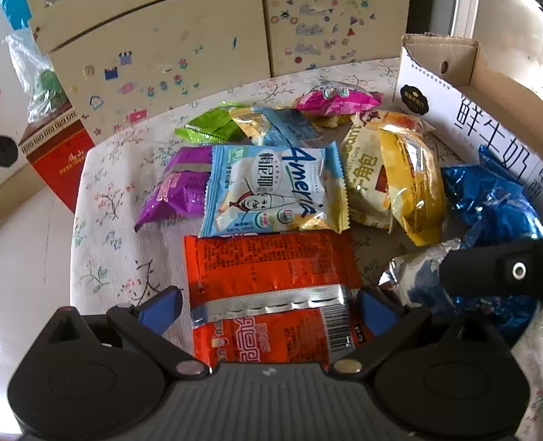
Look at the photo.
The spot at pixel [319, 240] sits 0.15 meters from the camera.
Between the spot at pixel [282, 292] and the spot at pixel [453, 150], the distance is 0.22 meters.
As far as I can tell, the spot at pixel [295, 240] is 0.15 meters from the camera.
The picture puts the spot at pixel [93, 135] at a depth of 0.29 meters.
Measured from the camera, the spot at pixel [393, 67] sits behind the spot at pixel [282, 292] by 0.23 meters.
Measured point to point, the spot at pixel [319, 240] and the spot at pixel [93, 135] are 0.33 meters apart.
